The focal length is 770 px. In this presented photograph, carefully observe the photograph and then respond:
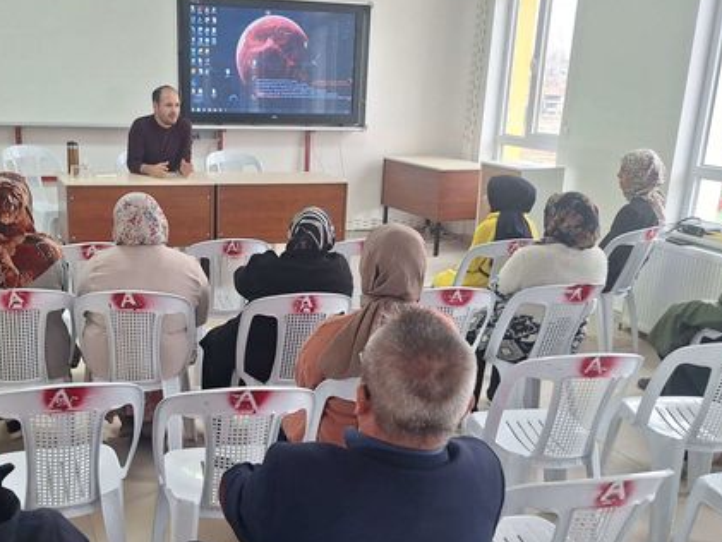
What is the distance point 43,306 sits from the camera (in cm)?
257

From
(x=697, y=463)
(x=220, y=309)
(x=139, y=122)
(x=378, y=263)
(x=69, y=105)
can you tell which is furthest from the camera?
(x=69, y=105)

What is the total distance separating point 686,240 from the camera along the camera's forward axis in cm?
463

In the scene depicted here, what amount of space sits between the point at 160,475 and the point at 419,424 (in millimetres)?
1085

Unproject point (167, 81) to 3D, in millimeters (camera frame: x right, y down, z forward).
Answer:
(-1572, -1536, 6171)

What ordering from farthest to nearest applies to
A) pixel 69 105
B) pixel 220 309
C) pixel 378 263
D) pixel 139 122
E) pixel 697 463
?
pixel 69 105 → pixel 139 122 → pixel 220 309 → pixel 697 463 → pixel 378 263

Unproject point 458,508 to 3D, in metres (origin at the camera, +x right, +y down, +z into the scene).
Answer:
(0.16, 0.38, 1.22)

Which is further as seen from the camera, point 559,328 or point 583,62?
point 583,62

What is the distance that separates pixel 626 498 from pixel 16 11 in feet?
18.4

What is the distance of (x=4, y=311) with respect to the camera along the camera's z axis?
252 cm

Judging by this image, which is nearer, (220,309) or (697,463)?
(697,463)

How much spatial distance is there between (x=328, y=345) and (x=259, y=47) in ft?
15.8

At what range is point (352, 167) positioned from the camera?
7.18 m

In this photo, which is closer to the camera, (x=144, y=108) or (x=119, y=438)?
(x=119, y=438)

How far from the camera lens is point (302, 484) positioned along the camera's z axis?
1.19 metres

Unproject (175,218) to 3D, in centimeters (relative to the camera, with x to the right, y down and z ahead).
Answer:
(-112, -32, 461)

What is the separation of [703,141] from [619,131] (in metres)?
0.56

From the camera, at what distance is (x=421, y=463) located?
1208 millimetres

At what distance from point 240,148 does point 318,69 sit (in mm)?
956

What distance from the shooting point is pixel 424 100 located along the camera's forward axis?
730 cm

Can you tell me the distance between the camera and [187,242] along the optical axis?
4715mm

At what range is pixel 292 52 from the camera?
21.3ft

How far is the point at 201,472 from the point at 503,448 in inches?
36.1
